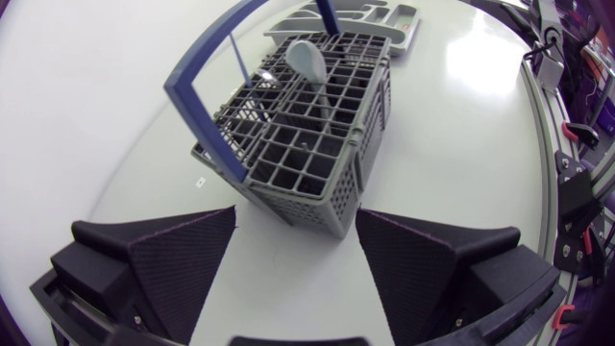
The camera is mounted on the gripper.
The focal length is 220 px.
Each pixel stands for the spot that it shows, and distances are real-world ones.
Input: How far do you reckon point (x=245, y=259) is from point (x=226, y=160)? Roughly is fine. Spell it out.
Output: Six inches
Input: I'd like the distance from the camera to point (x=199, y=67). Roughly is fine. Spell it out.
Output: Four inches
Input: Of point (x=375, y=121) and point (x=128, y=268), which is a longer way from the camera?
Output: Point (x=375, y=121)
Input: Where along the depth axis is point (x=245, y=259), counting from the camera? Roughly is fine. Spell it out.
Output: Ten inches
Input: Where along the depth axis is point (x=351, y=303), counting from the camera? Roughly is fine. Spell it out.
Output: Seven inches
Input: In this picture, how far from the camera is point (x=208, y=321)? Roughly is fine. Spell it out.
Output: Eight inches
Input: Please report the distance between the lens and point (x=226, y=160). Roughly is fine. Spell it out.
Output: Five inches
